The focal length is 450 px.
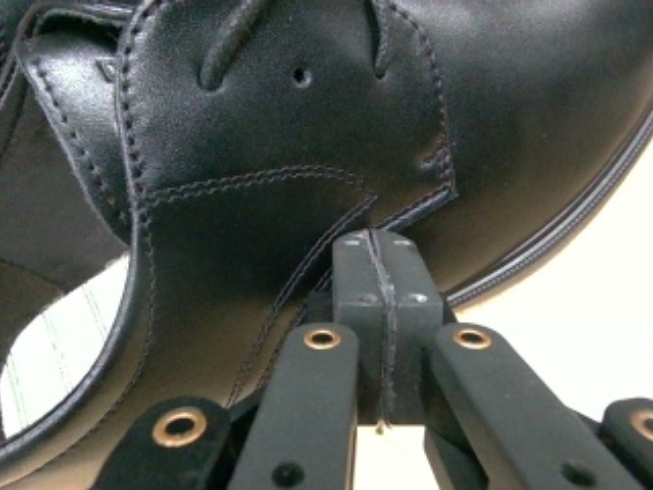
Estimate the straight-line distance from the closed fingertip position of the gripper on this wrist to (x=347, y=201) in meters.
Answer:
0.020

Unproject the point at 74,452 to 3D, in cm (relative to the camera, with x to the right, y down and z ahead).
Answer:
(-5.5, 4.5, 9.7)

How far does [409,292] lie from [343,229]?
3.2 centimetres

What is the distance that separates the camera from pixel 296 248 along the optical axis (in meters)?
0.102

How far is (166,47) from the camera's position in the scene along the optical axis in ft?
0.253

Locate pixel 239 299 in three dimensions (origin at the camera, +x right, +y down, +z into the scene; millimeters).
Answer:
(-19, 12, 99)

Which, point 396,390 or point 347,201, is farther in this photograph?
point 347,201

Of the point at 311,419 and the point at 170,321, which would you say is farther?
the point at 170,321

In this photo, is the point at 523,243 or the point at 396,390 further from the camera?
the point at 523,243

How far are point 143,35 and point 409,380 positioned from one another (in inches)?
3.00

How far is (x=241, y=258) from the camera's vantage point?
0.095 metres

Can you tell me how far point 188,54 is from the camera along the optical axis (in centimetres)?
7.8

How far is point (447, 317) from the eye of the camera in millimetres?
84

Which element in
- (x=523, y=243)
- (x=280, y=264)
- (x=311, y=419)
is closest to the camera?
(x=311, y=419)

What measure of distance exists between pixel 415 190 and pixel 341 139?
0.026m

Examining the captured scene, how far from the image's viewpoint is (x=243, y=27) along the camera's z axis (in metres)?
0.079

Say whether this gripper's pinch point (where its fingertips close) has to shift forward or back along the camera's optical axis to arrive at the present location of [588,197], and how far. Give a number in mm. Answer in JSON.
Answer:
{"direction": "forward", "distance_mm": 29}

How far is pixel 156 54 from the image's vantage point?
0.077 metres

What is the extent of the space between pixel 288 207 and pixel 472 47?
0.054 metres

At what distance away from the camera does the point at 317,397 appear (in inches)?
2.27

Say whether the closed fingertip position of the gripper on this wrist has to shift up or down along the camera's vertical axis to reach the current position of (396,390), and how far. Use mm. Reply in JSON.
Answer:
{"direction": "down", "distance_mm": 20}

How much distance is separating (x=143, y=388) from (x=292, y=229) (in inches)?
1.85

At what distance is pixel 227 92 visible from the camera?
0.082m

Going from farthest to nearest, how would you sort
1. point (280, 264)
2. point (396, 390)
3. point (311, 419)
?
point (280, 264) → point (396, 390) → point (311, 419)

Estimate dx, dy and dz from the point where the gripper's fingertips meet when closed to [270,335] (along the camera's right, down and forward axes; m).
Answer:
(-0.025, 0.017, 0.001)

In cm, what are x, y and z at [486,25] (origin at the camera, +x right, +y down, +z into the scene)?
(3.5, -4.9, 9.7)
